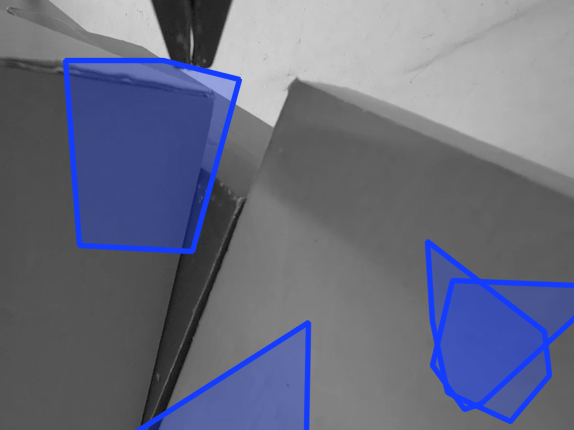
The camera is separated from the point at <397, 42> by 20.9 cm.
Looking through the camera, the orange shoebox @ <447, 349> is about 8.7 cm away.
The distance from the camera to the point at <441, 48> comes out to 19.7 cm.
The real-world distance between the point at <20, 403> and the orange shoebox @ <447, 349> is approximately 12.5 cm.
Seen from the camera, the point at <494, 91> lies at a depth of 18.7 cm.
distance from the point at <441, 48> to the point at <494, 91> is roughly 3.1 cm
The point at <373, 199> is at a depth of 9.5 cm.
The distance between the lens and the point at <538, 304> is 7.9 cm.
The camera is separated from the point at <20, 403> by 9.5 cm.
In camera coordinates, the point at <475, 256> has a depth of 8.4 cm.
